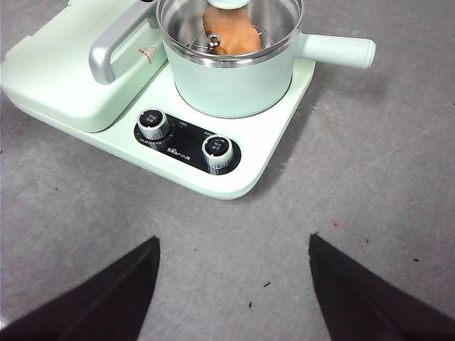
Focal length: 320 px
If the picture loses rows of pixels from its top, does the lid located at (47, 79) outlast the orange-brown potato? yes
If the orange-brown potato and the lid exchange spots in this image, where does the orange-brown potato sit relative to the lid, right or left? left
Sorting the orange-brown potato and the lid by pixel row counted from the top, largest first, which ends up first in the list: the orange-brown potato or the lid? the lid
Leave the rightmost of the two items and take the other. Which one gets taken, the lid or the orange-brown potato? the lid
